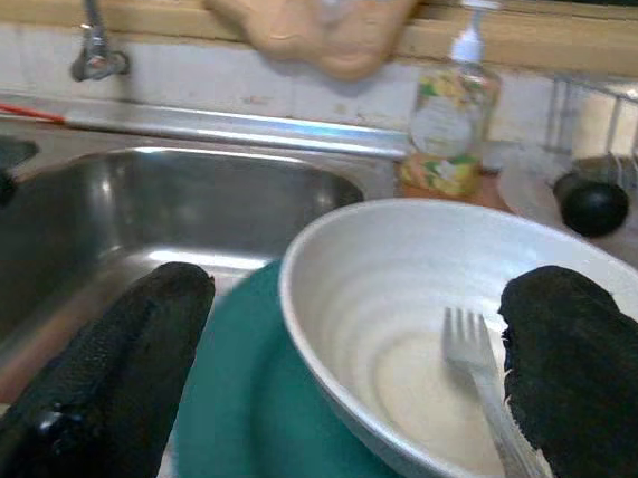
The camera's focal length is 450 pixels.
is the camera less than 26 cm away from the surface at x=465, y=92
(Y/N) N
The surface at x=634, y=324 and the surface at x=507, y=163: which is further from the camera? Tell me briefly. The surface at x=507, y=163 is farther.
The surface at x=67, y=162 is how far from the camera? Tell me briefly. About 48.9 cm.
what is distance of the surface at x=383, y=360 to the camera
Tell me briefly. About 21.5 cm from the camera.
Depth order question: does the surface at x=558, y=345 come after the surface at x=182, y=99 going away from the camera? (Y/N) N
